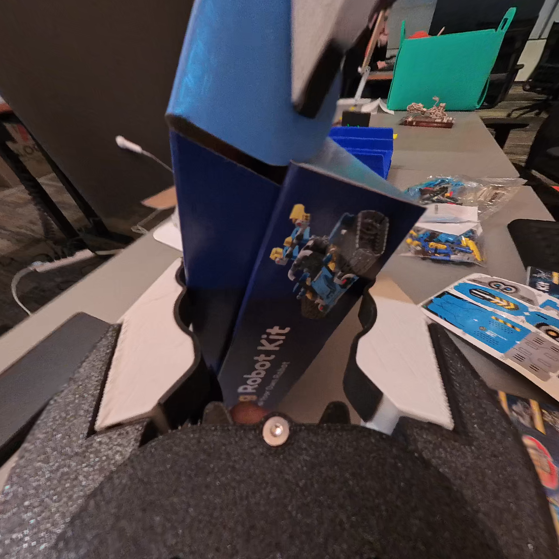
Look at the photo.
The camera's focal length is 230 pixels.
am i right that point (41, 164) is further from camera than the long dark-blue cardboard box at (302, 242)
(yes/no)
Yes
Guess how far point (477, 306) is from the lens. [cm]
30.3
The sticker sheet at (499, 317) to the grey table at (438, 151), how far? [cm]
70.0
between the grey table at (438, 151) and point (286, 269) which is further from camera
grey table at (438, 151)
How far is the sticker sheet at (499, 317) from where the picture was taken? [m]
0.282
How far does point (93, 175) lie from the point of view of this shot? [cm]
26.3
